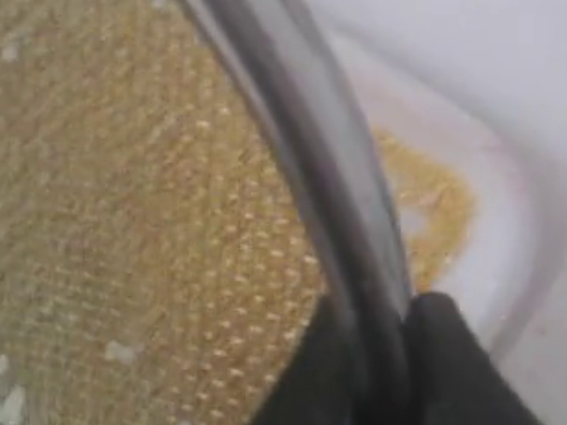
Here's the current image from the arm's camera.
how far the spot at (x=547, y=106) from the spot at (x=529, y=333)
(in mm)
About 52 millimetres.
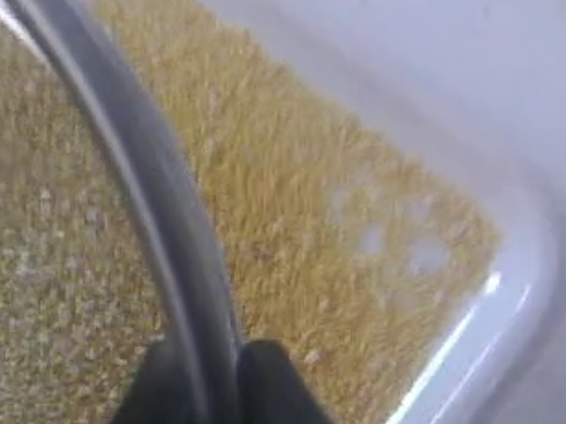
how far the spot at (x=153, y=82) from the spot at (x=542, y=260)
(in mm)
About 110 millimetres.
